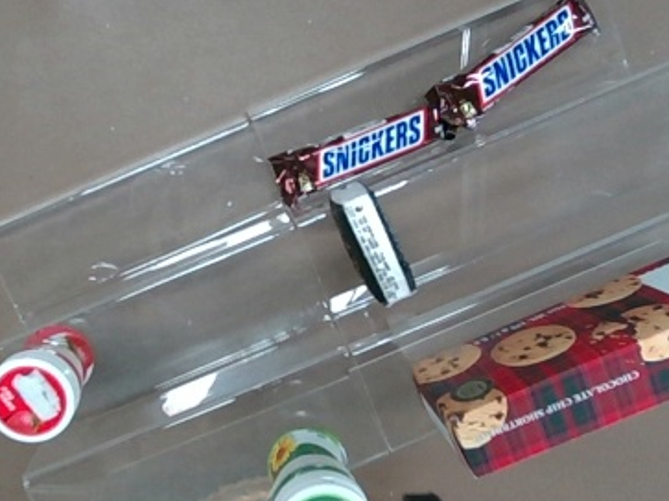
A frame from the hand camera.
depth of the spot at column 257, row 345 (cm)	58.8
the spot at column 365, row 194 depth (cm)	47.0
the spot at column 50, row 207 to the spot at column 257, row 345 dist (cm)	19.7
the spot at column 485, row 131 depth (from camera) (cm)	58.5
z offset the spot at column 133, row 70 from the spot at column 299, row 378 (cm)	8.6
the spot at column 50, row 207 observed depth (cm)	54.7
